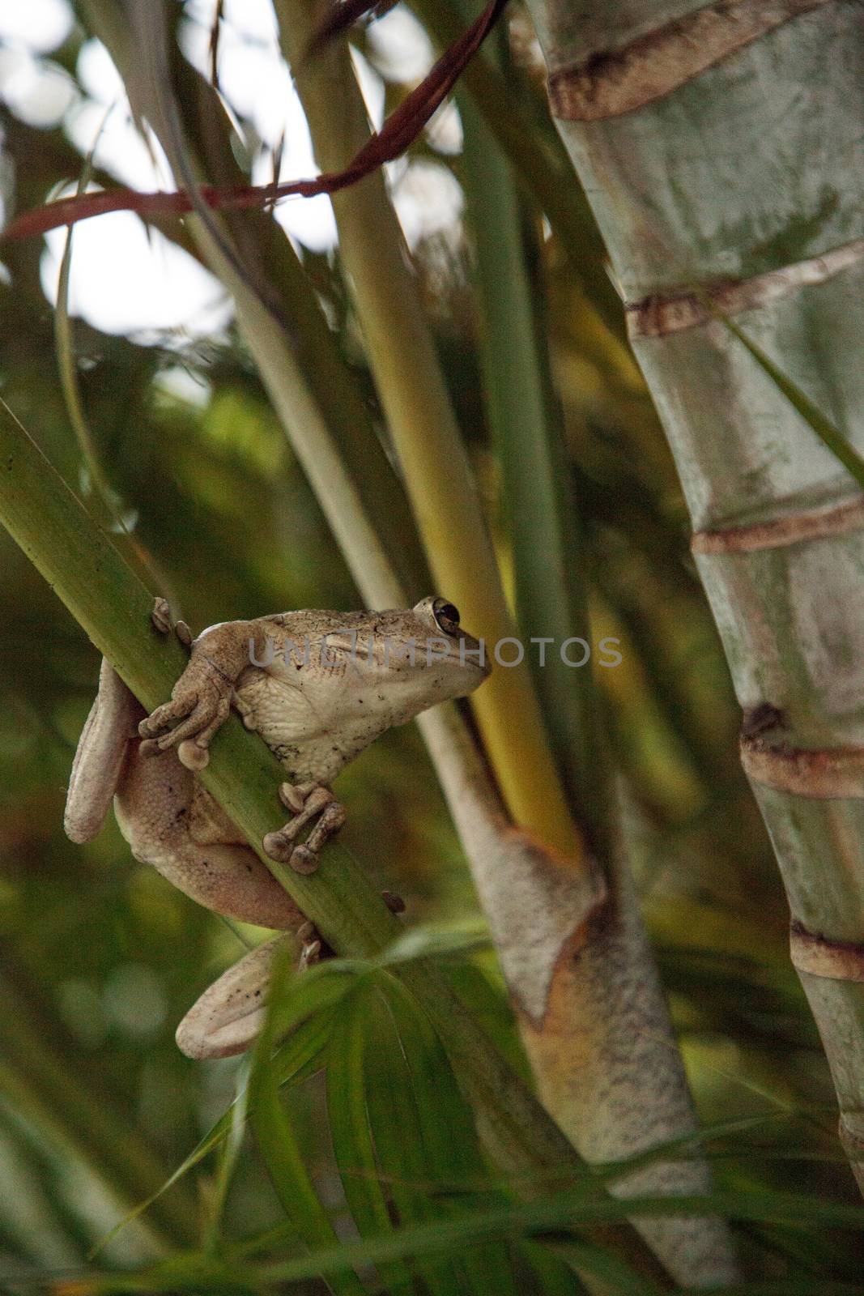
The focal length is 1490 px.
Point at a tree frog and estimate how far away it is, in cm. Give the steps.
Location: (302, 730)
Opposite edges: (177, 1041), (430, 598)
Size in pixels = √((430 − 177)² + (1041 − 598)²) = 510 px
True size ≈ 7.2 cm
Depth = focal length × true size / size in pixels = 1490 × 7.2 / 510 = 21.0 cm
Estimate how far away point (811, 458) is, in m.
0.151
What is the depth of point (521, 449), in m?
0.214
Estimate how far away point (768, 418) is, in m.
0.153
